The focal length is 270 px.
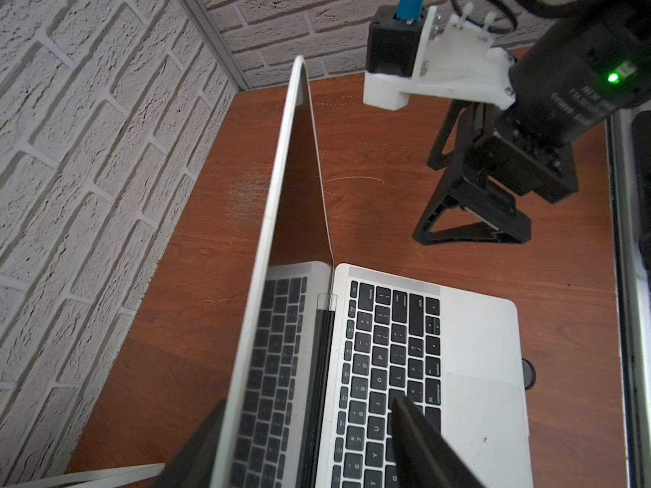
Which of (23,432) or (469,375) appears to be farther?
(23,432)

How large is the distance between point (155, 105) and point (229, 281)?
0.374 meters

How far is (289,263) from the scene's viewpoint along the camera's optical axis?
9.7 centimetres

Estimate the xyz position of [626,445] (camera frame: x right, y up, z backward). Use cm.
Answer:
(27.6, -17.3, -25.5)

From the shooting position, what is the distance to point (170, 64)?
1.849 ft

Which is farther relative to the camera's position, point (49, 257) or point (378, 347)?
point (49, 257)

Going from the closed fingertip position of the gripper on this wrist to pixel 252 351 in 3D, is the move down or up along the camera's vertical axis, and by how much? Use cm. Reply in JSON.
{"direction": "up", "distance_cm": 3.0}

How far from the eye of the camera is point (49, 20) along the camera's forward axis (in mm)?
398

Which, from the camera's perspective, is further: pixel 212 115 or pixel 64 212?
pixel 212 115

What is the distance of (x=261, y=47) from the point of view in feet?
2.093

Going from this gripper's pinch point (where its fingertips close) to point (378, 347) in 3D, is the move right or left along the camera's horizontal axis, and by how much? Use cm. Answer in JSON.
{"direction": "right", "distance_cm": 5.3}

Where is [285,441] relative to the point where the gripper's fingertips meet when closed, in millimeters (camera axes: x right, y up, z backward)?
(-16, -34, -31)

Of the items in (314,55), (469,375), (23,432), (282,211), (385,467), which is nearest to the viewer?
(282,211)

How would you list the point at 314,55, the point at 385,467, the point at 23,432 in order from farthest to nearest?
the point at 314,55, the point at 23,432, the point at 385,467

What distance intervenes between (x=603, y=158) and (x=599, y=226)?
0.088m

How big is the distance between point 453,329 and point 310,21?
59.5cm

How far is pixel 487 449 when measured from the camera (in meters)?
0.253

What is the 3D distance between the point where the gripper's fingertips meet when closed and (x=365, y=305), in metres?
0.179

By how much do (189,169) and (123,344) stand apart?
1.196ft

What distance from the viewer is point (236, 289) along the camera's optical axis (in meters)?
0.451

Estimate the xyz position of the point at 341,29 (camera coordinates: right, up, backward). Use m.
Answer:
(0.032, 0.401, -0.560)

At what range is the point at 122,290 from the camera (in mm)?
515

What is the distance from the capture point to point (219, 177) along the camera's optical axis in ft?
1.876

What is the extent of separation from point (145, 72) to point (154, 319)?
1.444 feet

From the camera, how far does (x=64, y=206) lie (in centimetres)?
42.9

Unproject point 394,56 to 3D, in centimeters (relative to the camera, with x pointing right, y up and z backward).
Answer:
(4.3, 10.9, -17.6)

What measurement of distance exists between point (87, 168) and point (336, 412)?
20.97 inches
